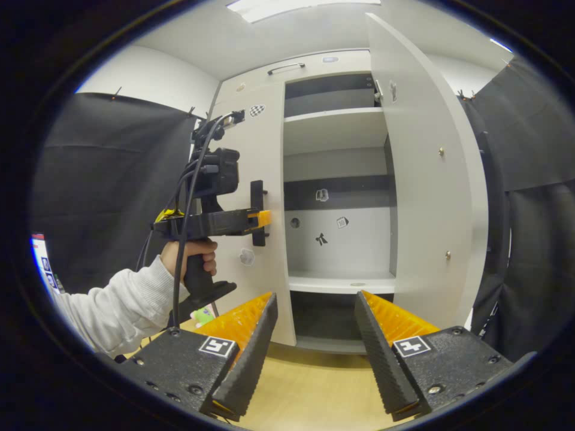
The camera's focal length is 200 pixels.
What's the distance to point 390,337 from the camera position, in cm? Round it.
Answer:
Its depth is about 7cm.
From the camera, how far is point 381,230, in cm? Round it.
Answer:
Roughly 50cm.
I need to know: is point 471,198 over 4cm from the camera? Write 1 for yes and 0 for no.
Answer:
1
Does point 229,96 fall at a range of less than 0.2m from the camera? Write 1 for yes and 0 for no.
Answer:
0
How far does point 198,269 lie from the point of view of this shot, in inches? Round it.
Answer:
8in.
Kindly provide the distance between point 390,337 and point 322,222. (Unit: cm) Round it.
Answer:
I get 50cm.
